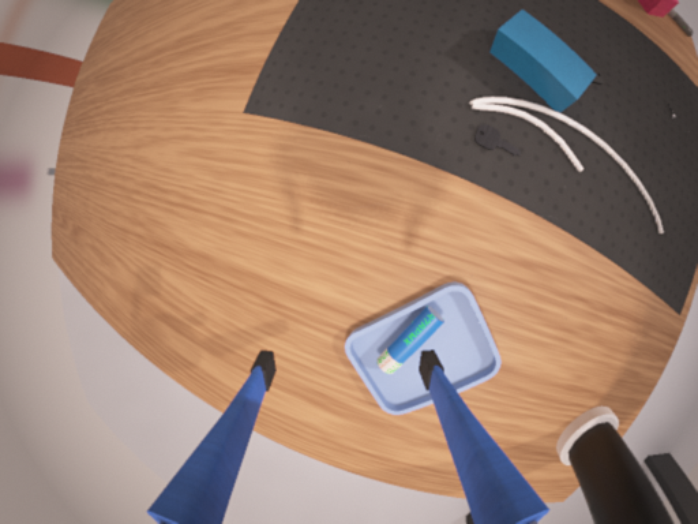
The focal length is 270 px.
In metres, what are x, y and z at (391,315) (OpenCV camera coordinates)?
(0.038, 0.047, 0.234)

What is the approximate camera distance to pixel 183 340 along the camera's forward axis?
33.1 cm

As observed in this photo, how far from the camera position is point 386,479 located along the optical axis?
285 millimetres

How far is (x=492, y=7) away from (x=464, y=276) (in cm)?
29.1

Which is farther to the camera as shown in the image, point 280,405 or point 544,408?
point 280,405

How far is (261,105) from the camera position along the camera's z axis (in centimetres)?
24.8

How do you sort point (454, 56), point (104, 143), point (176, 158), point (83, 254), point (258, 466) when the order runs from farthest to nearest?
1. point (258, 466)
2. point (83, 254)
3. point (104, 143)
4. point (176, 158)
5. point (454, 56)

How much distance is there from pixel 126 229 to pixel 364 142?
396mm

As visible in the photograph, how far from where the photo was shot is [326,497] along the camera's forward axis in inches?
60.40

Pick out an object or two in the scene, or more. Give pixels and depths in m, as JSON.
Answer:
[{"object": "tray", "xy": [450, 344], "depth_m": 0.235}, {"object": "battery", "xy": [411, 340], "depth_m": 0.223}, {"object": "block", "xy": [541, 60], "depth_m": 0.141}]

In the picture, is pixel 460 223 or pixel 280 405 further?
pixel 280 405

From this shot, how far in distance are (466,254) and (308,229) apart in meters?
0.147

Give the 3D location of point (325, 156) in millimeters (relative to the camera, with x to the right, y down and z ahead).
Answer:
(-22, -99, 241)

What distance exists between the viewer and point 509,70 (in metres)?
0.181

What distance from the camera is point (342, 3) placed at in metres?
0.206

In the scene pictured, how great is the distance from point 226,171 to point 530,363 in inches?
15.01

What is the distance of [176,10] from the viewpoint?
25.9 cm

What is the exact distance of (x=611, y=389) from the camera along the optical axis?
0.192 metres
